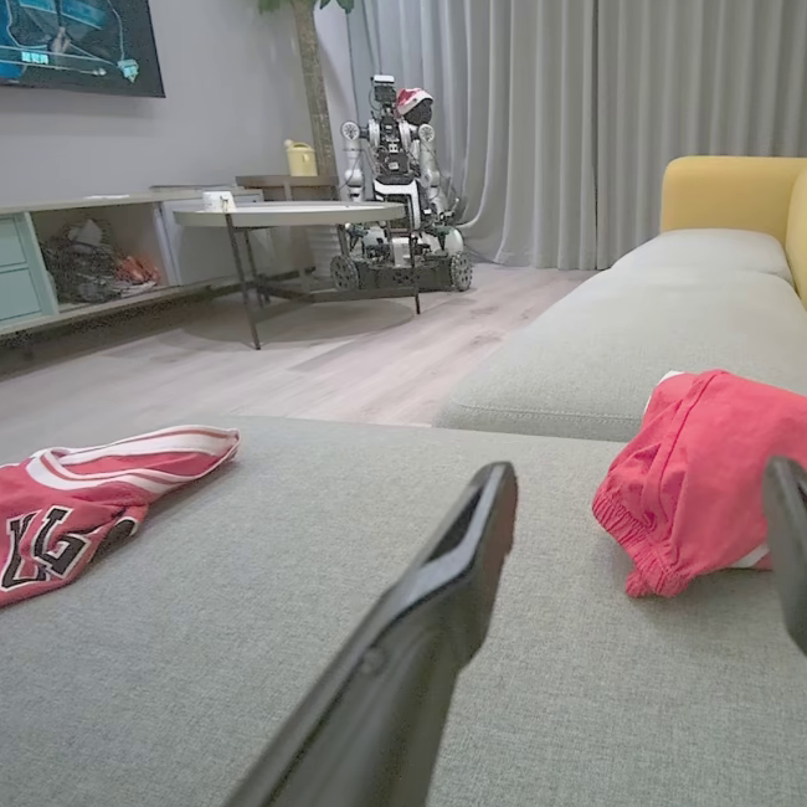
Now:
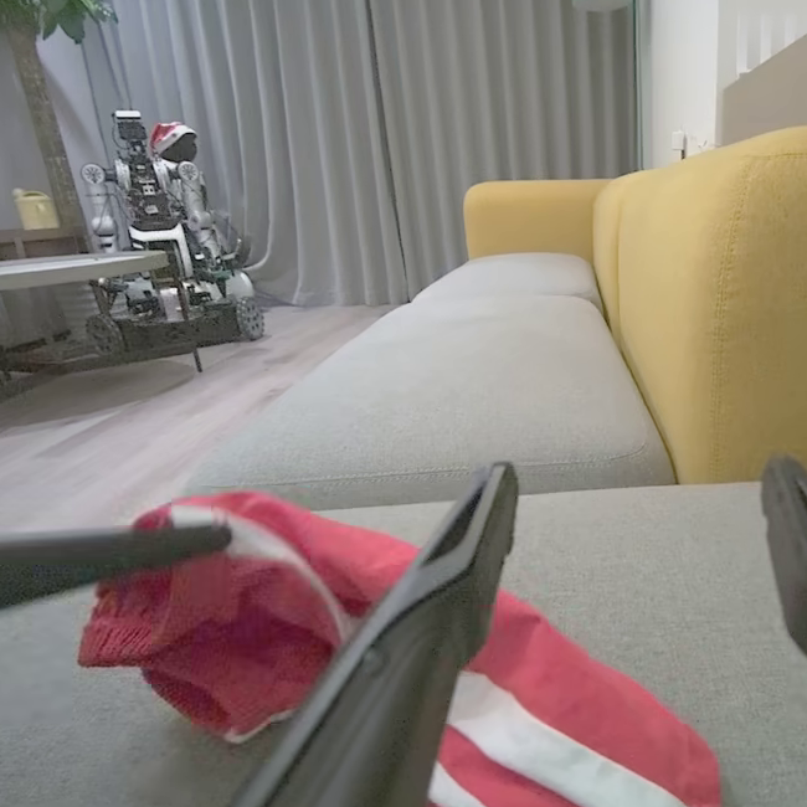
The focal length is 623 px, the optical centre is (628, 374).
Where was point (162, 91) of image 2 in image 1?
[407, 58]
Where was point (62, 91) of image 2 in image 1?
[328, 56]
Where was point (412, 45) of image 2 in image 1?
[629, 19]
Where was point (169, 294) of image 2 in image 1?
[400, 243]
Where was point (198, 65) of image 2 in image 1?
[438, 36]
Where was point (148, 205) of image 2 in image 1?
[391, 162]
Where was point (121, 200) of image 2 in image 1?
[370, 156]
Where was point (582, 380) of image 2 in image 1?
[791, 355]
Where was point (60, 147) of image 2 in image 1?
[324, 105]
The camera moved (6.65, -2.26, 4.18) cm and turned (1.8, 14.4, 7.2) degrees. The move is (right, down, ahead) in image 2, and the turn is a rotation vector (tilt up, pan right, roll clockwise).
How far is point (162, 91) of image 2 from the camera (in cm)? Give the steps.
Match in image 1: (407, 58)
Lens distortion: too large to triangulate
Depth ≈ 320.5 cm
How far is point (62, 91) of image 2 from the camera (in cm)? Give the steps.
Match in image 1: (328, 56)
Lens distortion: too large to triangulate
Depth ≈ 272.8 cm
